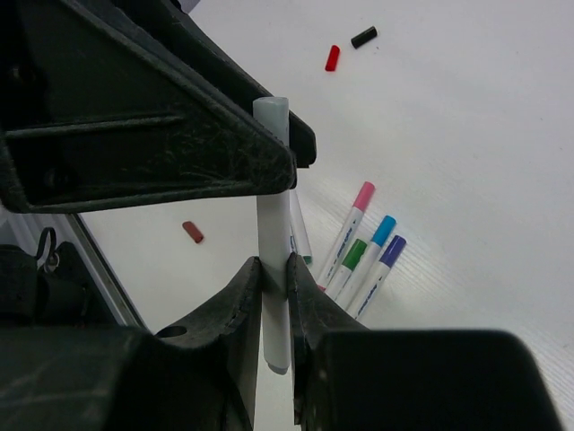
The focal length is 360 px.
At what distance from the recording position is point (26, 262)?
1.238ft

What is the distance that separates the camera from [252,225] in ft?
1.318

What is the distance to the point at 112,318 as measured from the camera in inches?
16.78

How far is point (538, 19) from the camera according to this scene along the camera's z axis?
352 mm

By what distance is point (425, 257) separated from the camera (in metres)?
0.323

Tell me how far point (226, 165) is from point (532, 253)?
29.6cm

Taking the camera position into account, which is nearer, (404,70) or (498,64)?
(498,64)

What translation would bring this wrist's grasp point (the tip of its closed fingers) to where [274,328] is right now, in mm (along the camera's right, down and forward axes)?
(-1, 28, 2)

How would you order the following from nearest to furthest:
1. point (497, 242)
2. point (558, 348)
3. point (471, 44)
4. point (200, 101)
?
point (200, 101), point (558, 348), point (497, 242), point (471, 44)

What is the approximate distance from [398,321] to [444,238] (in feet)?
0.283

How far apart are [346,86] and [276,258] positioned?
1.088 ft

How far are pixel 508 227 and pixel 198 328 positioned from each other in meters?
0.311

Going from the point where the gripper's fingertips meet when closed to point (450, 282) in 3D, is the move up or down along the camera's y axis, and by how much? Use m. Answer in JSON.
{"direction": "down", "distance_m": 0.037}

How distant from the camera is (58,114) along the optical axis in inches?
3.88

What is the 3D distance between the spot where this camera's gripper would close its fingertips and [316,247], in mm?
220

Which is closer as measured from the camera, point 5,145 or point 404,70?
point 5,145

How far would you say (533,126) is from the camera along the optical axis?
0.323m

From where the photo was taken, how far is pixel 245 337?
0.087 metres

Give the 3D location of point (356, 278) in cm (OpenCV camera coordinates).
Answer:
(6.4, 5.7, 33.4)

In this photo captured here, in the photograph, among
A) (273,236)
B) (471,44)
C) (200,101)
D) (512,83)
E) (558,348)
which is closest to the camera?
(200,101)

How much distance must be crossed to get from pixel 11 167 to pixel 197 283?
32.3 cm

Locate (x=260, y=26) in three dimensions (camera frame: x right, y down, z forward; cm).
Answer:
(-4.0, -27.1, 49.8)

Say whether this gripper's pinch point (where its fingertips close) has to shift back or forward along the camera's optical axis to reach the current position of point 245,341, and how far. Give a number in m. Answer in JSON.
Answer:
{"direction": "back", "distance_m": 0.062}

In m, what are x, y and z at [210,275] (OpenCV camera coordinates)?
(-0.089, 0.065, 0.403)

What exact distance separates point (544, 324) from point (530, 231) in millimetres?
76

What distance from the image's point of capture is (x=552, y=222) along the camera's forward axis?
294 mm

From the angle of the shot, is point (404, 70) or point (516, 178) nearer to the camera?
point (516, 178)
